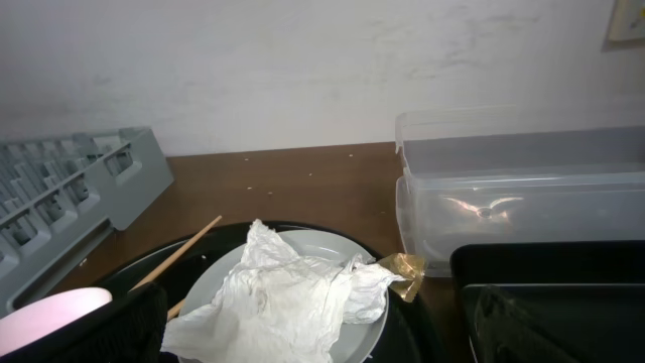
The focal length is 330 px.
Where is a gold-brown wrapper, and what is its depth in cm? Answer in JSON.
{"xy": [406, 265], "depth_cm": 27.6}
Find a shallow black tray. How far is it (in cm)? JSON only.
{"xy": [408, 344], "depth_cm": 25.8}
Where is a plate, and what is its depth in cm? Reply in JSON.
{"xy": [316, 243], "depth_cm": 36.3}
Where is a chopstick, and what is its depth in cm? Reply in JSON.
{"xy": [188, 243], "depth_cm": 37.9}
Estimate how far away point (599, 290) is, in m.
0.28
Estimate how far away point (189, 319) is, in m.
0.30
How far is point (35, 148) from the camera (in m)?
0.60
